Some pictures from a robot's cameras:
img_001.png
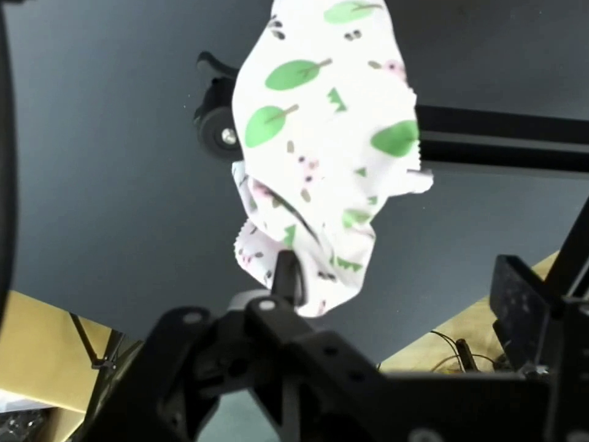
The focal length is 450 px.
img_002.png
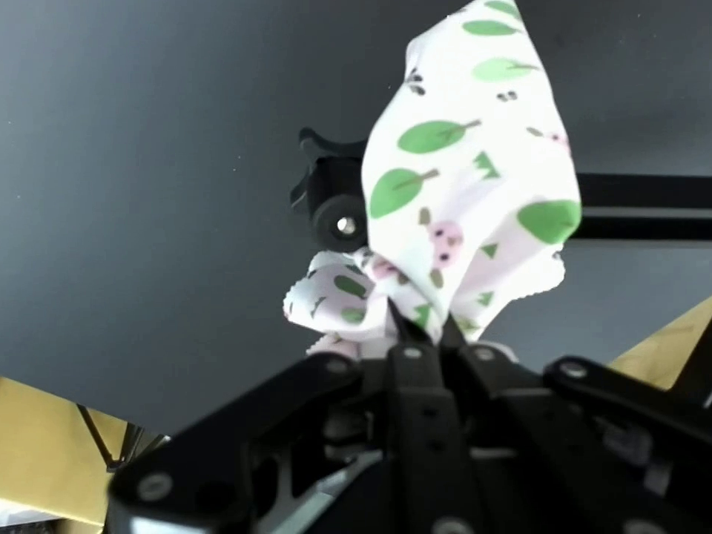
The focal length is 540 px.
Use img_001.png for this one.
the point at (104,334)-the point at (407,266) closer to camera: The point at (407,266).
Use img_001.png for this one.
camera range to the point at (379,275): 581 millimetres.
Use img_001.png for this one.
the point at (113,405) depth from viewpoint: 86 millimetres.
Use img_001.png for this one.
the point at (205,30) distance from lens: 374 millimetres.
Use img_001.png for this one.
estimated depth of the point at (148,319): 601 millimetres.
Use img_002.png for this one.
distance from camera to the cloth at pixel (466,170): 152 millimetres.
